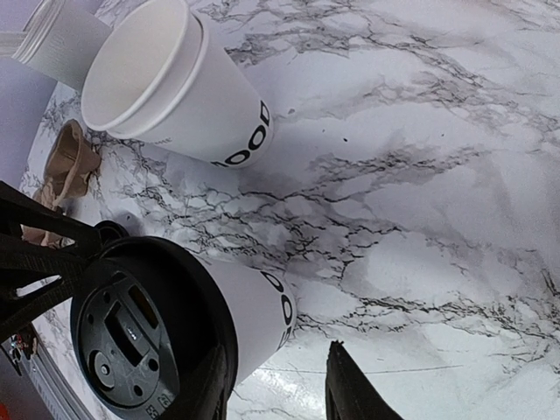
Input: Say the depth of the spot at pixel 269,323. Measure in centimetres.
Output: It's about 14.5 cm away.
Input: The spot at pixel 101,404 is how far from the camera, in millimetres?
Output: Its depth is about 278 mm.
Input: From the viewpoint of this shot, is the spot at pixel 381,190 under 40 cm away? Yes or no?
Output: Yes.
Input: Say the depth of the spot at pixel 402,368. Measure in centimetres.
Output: About 16.5 cm from the camera.
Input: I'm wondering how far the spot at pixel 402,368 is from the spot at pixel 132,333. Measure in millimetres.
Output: Just about 162 mm.
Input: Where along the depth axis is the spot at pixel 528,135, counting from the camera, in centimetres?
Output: It's roughly 15.2 cm from the lens.
